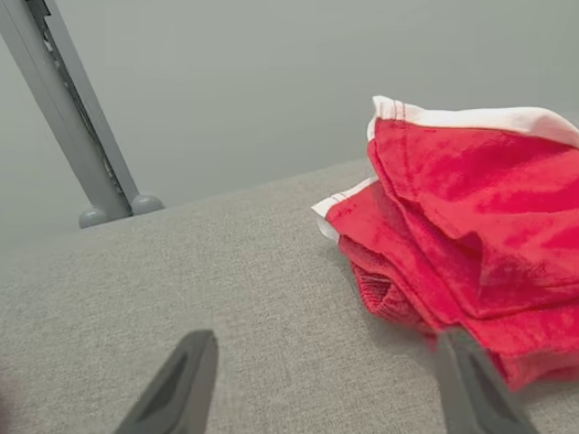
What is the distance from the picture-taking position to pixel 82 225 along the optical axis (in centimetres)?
74.8

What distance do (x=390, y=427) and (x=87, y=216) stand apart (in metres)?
0.637

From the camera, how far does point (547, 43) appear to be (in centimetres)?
71.2

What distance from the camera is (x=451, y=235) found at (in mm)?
202

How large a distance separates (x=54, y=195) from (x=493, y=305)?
665 millimetres

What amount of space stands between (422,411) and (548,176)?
0.485ft

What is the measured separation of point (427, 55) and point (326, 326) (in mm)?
538

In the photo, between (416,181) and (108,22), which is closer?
(416,181)

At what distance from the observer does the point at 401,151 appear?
0.915 feet

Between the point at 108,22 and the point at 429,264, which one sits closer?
the point at 429,264

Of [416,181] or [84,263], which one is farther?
[84,263]

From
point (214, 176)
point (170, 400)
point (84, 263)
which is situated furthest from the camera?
point (214, 176)

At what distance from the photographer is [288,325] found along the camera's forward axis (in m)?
0.258

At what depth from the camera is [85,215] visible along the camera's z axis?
0.749 meters

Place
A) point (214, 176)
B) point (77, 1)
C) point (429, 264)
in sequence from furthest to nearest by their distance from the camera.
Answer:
point (214, 176), point (77, 1), point (429, 264)

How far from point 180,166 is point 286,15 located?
0.749 ft

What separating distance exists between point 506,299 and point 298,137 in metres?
0.563

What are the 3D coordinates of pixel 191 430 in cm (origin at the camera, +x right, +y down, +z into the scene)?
(-1.6, 3.3, 8.2)

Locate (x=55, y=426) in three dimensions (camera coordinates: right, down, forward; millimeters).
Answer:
(-103, 92, 232)

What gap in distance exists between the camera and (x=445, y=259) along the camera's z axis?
21.0cm

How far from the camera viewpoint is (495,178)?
0.285 m

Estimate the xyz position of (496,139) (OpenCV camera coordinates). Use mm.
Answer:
(106, -40, 283)

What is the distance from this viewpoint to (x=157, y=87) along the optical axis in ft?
2.246
